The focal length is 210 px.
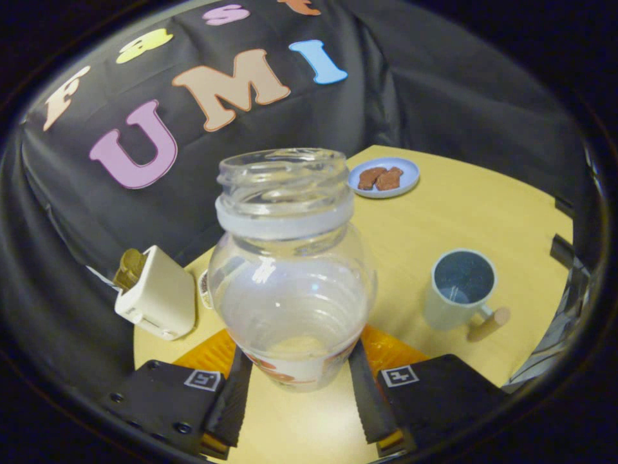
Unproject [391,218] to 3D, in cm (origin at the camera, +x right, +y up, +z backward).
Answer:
(18.2, 3.6, -44.1)

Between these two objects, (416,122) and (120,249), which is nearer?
(120,249)

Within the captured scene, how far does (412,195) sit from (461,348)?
406 millimetres

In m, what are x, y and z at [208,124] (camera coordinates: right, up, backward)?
(-0.317, 0.402, -0.536)

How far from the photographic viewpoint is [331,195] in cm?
6.6

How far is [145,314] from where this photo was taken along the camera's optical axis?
0.279 m

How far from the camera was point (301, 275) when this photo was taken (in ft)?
0.235

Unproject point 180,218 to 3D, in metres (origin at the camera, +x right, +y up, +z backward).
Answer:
(-0.447, 0.060, -0.640)

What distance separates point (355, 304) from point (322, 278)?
19mm

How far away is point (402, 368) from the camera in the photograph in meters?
0.072

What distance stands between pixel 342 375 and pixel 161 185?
2.451ft

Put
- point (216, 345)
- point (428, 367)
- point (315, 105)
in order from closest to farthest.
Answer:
point (428, 367) < point (216, 345) < point (315, 105)

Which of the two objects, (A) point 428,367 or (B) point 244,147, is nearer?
(A) point 428,367

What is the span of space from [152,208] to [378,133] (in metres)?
0.980

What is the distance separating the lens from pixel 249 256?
0.239 feet

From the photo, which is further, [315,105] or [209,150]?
[315,105]

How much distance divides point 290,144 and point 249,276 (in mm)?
738

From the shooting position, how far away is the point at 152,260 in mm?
354

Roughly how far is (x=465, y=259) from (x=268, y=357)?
24.7 cm

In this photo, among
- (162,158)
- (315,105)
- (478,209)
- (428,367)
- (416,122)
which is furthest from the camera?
(416,122)

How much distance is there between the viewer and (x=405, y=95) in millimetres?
739

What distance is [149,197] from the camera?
54.9 cm

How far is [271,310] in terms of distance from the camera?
0.071 meters
